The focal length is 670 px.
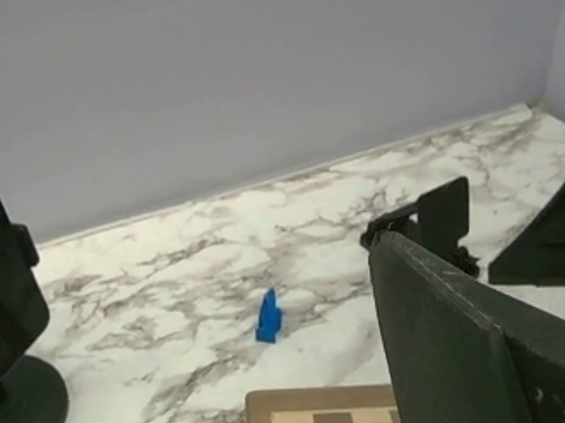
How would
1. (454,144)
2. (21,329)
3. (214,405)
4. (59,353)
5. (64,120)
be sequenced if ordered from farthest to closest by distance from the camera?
1. (454,144)
2. (64,120)
3. (59,353)
4. (214,405)
5. (21,329)

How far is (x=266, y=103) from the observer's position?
0.793 meters

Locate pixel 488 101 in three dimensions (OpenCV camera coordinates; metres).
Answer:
(0.291, -0.157, 0.980)

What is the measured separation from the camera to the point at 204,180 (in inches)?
32.10

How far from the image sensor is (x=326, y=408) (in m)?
0.557

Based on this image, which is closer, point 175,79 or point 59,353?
point 59,353

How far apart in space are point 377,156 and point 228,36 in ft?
0.917

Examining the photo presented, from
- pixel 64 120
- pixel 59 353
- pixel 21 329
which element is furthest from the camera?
pixel 64 120

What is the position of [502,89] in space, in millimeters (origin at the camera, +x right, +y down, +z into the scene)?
(310, -174, 981)

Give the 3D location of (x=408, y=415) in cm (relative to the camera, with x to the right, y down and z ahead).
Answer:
(2.3, 3.7, 13.0)

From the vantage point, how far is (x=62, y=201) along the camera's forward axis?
0.735 meters

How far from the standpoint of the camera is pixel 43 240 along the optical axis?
751mm

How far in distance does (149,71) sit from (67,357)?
0.992 feet

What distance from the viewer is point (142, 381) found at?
602 mm

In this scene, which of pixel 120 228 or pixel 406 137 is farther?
pixel 406 137

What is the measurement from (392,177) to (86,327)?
42.2cm

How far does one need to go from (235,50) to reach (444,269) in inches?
25.48

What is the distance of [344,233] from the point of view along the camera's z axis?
0.770 meters

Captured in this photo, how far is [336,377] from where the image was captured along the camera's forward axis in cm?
61.3

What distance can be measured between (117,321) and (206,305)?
0.294 feet

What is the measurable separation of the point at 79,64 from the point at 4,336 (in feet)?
1.017

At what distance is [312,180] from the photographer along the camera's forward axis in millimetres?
852

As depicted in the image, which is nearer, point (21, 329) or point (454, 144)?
point (21, 329)
